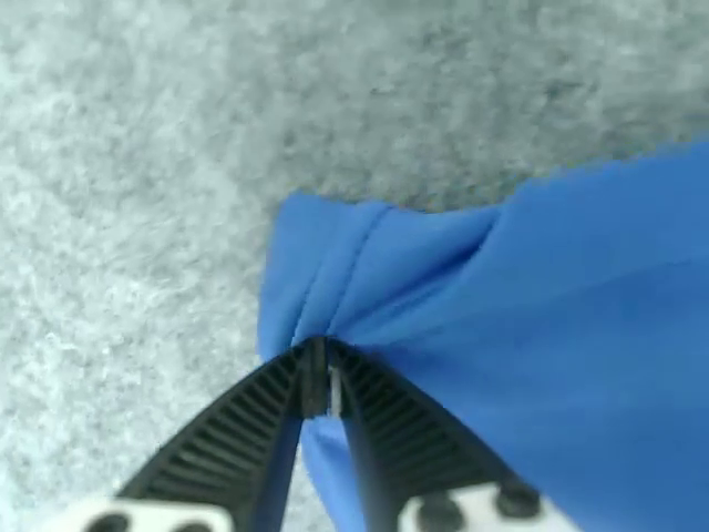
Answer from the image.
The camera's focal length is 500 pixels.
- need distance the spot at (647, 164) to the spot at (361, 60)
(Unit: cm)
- ~6.9 cm
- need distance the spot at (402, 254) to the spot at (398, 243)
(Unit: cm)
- ~0.3 cm
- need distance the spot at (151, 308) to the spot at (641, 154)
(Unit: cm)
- ~13.1 cm
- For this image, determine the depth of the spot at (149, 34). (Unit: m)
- ~0.117 m
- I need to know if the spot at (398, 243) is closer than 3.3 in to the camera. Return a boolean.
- false
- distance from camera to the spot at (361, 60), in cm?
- ~11.7 cm
